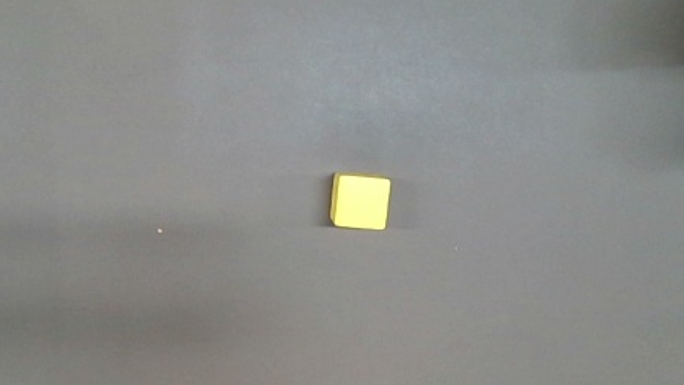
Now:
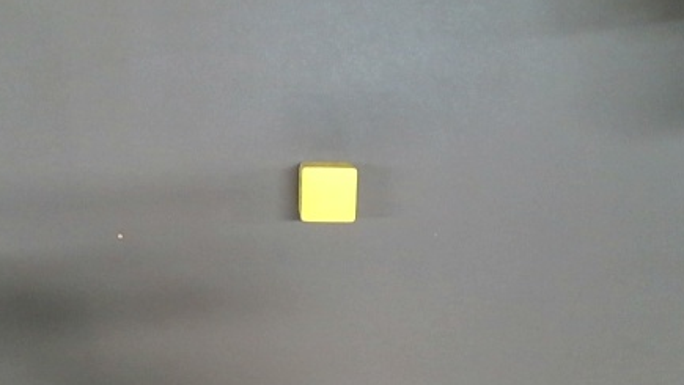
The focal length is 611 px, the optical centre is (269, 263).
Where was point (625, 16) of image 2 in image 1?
[640, 59]
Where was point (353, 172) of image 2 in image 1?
[386, 183]
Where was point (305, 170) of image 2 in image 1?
[342, 178]
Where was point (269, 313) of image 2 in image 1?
[295, 313]
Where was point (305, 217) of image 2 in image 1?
[338, 222]
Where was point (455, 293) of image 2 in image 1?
[471, 305]
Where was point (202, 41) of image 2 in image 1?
[252, 54]
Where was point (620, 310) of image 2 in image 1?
[624, 331]
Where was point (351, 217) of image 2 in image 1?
[381, 225]
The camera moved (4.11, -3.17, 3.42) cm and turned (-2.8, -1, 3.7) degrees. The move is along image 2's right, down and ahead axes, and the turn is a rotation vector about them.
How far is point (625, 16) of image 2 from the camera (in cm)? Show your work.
In image 1: (640, 59)
Lens distortion: small
With the camera's turn undone = (640, 59) rotated by (2.8, 1, -3.7) degrees = (647, -2)
Parallax in x = 647 - 625 = 22 px
Pixels from centre = 647 - 269 = 378 px
Depth = (focal length × move right - pixels from centre × move ahead) / parallax = (611 × 4.11 - 378 × 3.42) / 22 = (2511.21 - 1292.76) / 22 = 1218.45 / 22 = 55.4 cm
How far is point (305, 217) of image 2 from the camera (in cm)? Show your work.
In image 1: (338, 222)
Lens distortion: small
With the camera's turn undone = (338, 222) rotated by (2.8, 1, -3.7) degrees = (345, 187)
Parallax in x = 345 - 305 = 40 px
Pixels from centre = 345 - 269 = 76 px
Depth = (focal length × move right - pixels from centre × move ahead) / parallax = (611 × 4.11 - 76 × 3.42) / 40 = (2511.21 - 259.92) / 40 = 2251.29 / 40 = 56.3 cm
